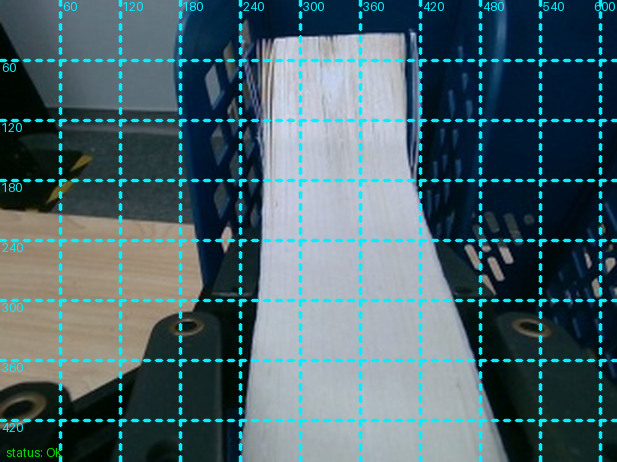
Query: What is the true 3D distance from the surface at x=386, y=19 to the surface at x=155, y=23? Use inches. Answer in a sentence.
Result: distance from the surface at x=386, y=19 to the surface at x=155, y=23 is roughly 53.3 in
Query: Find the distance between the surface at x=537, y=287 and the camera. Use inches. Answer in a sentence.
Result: Relative to the camera, the surface at x=537, y=287 sits at a depth of 10.5 in.
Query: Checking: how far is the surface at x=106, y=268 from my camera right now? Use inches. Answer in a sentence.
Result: Seen from the camera, the surface at x=106, y=268 lies at a depth of 16.0 in.
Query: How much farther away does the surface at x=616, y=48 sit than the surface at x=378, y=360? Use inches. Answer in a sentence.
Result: Along the optical axis, the surface at x=616, y=48 is offset behind the surface at x=378, y=360 by 3.8 in.
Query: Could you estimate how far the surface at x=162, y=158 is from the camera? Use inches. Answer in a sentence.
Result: Measured from the camera, the surface at x=162, y=158 is 57.9 in away.
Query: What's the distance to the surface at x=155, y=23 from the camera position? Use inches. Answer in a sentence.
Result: The distance from the camera to the surface at x=155, y=23 comes out to 50.9 in.
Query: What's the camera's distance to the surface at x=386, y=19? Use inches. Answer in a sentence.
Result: From the viewpoint of this photo, the surface at x=386, y=19 is 6.9 in away.
